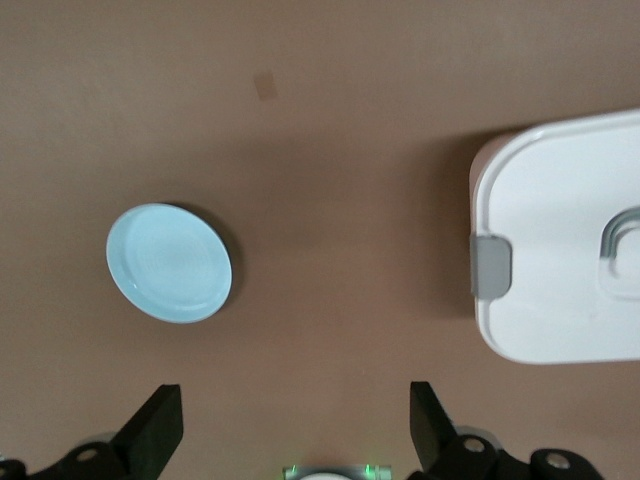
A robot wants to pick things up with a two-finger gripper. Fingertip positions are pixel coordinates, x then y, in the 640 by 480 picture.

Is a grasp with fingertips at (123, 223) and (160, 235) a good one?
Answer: No

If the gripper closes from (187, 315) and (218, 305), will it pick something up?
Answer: No

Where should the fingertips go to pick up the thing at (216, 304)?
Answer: [[192, 295], [212, 324]]

